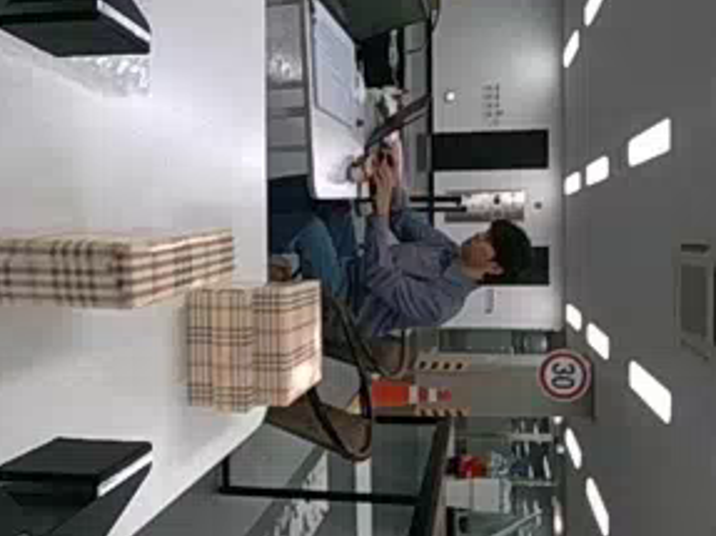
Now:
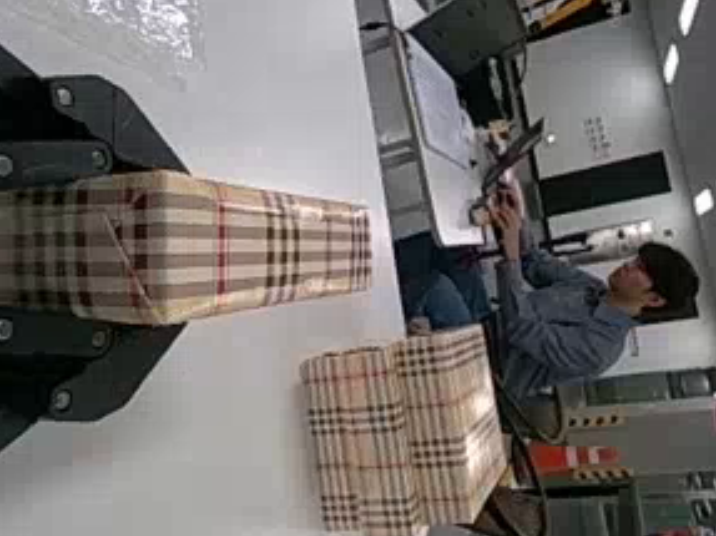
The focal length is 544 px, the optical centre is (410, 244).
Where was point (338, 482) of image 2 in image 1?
[201, 375]
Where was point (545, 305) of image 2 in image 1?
[404, 258]
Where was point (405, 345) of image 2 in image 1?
[260, 291]
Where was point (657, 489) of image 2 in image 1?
[486, 429]
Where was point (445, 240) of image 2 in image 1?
[319, 193]
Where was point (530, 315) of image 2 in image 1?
[388, 265]
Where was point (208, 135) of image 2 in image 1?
[139, 130]
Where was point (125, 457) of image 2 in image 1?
[74, 341]
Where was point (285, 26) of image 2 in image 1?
[204, 31]
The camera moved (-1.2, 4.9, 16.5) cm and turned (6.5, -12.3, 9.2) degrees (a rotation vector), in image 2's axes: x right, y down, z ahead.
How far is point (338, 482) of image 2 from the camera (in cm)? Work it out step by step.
Match in image 1: (201, 375)
Lens distortion: small
With the camera's turn undone = (201, 375) rotated by (-6.5, 12.3, -9.2) degrees = (349, 456)
Disparity in y = 456 - 482 = -26 px
Pixels from centre = 456 - 244 = 212 px
Depth = (focal length * move down - pixels from centre * move ahead) / disparity = (544 * 4.9 - 212 * 16.5) / (-26) = (2665.6 - 3498) / (-26) = -832.4 / (-26) = 32.0 cm
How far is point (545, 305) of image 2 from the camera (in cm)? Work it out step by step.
Match in image 1: (404, 258)
Lens distortion: small
With the camera's turn undone = (404, 258) rotated by (-6.5, 12.3, -9.2) degrees = (530, 312)
Disparity in x = 530 - 545 = -15 px
Pixels from centre = 530 - 410 = 120 px
Depth = (focal length * move right - pixels from centre * move ahead) / disparity = (544 * (-1.2) - 120 * 16.5) / (-15) = (-652.8 - 1980) / (-15) = -2632.8 / (-15) = 175.5 cm
